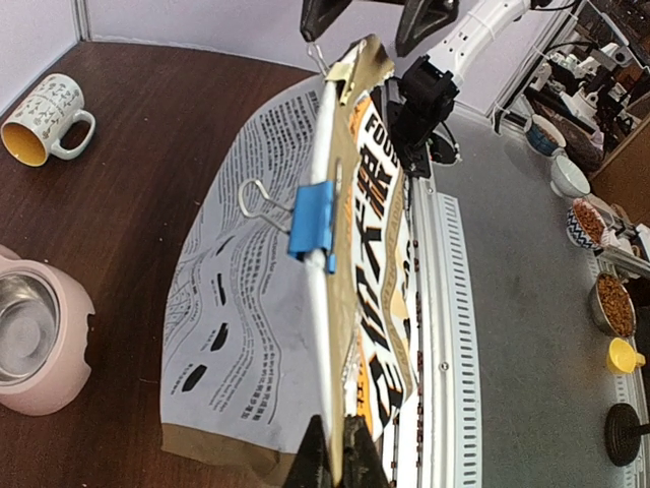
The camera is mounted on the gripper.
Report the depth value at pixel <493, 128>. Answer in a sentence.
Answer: The camera's distance to pixel <493, 128> comes out to 71.0 cm.
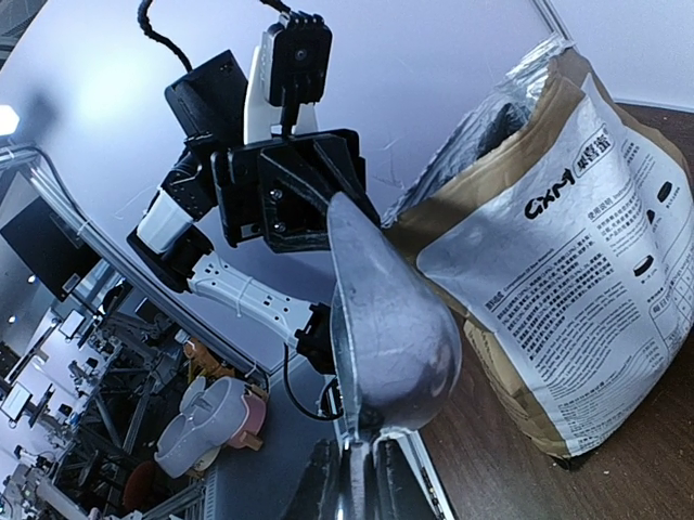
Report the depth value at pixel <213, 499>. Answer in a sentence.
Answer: The camera's distance to pixel <213, 499> comes out to 59.9 cm.
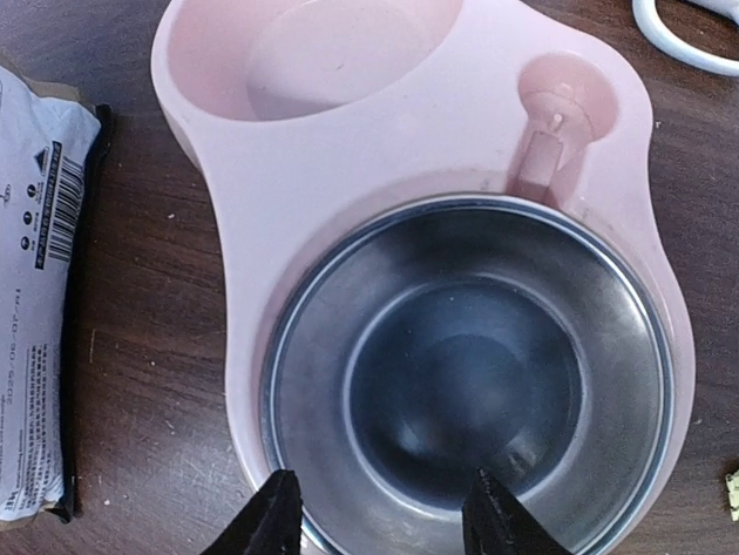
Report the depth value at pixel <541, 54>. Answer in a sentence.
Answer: The camera's distance to pixel <541, 54> comes out to 10.5 cm.
